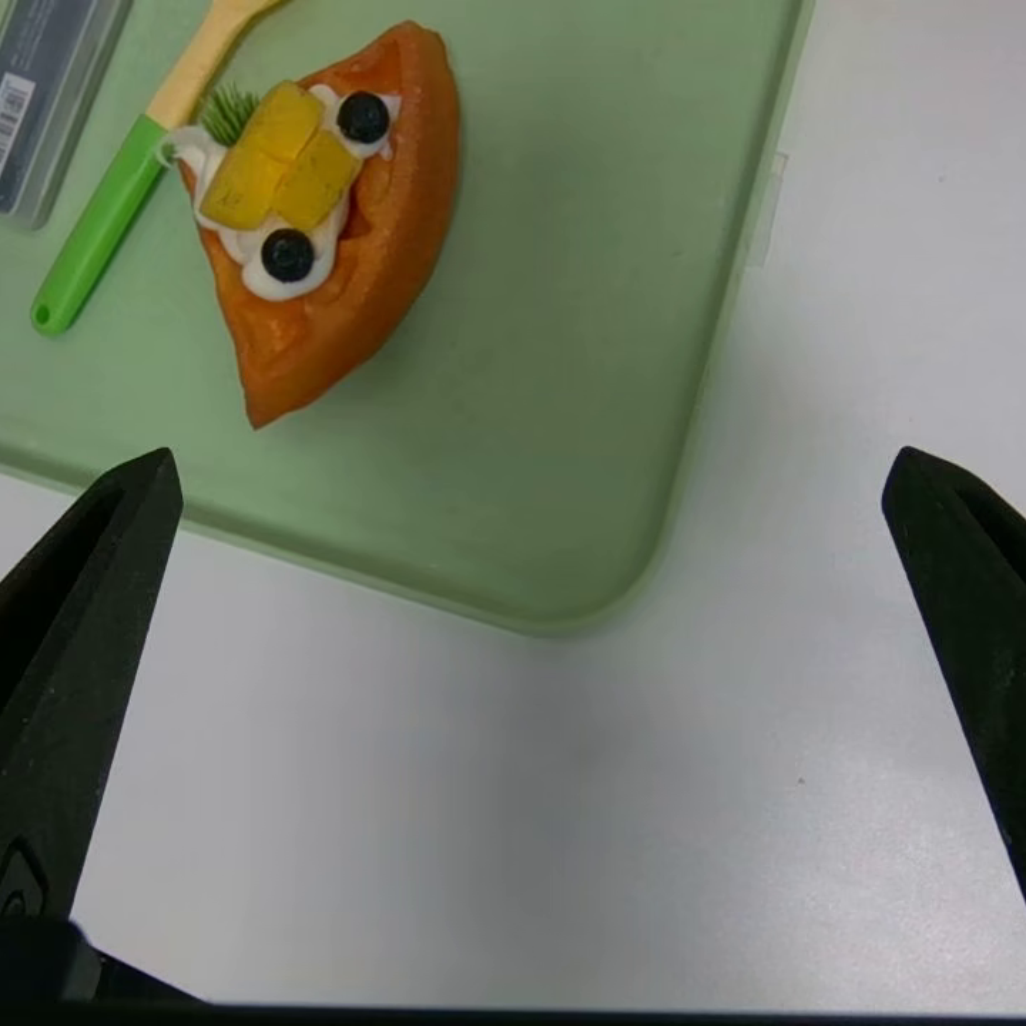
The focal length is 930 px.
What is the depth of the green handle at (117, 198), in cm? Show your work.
Real span ≈ 7.7 cm
Endpoints: (40, 331), (161, 125)
Span in the image = √((161 − 40)² + (331 − 125)²) = 239 px
Depth = focal length × real span ÷ span in the image = 930 × 7.7 ÷ 239 = 30.0 cm
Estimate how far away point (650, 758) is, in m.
0.25
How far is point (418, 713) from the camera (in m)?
0.27
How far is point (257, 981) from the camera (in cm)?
28.1
